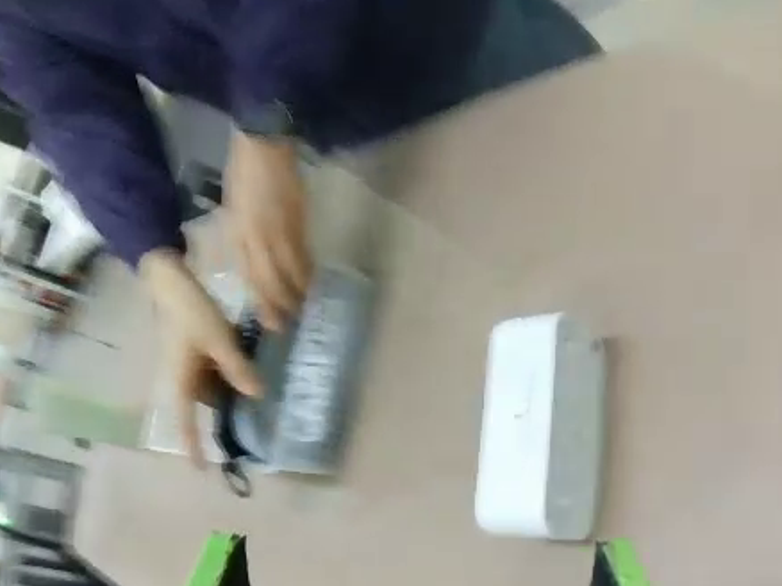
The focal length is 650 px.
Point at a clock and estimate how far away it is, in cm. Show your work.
Location: (540, 427)
Endpoints: (535, 539), (551, 312)
Span in the image = √((551 - 535)² + (539 - 312)²) = 228 px
Actual span ≈ 13.6 cm
Distance from the camera = focal length × actual span / span in the image = 650 × 13.6 / 228 = 38.8 cm
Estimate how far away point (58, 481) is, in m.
2.357
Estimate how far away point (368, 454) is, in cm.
55.6
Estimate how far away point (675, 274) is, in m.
0.395
